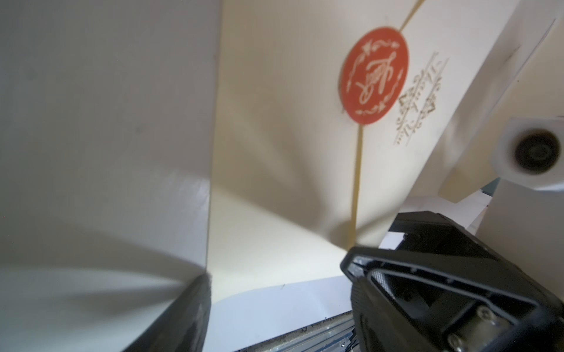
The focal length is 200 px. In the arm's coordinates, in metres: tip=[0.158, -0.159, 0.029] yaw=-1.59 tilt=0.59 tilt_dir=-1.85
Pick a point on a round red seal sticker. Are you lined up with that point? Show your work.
Round red seal sticker: pixel (374, 69)
Spot straight below the gripper: (264, 257)
Offset right in the picture: about 0.047 m
Offset up in the picture: about 0.084 m
Picture right, in the arm's axes = (cos(yaw), sin(yaw)) = (cos(-1.59), sin(-1.59)) = (-0.019, -1.000)
Picture up, in the arm's axes = (-sin(yaw), cos(yaw)) = (1.000, -0.019)
Move = offset right * picture right + offset up * picture up = 0.047 * (-0.019, -1.000) + 0.084 * (1.000, -0.019) = (0.083, -0.049) m
Target = tip + move = (0.158, -0.159) + (0.083, -0.049) = (0.241, -0.208) m
Distance to move = sqrt(0.083^2 + (-0.049)^2) = 0.096 m
Lined up (within 0.02 m)? 0.096 >= 0.02, so no
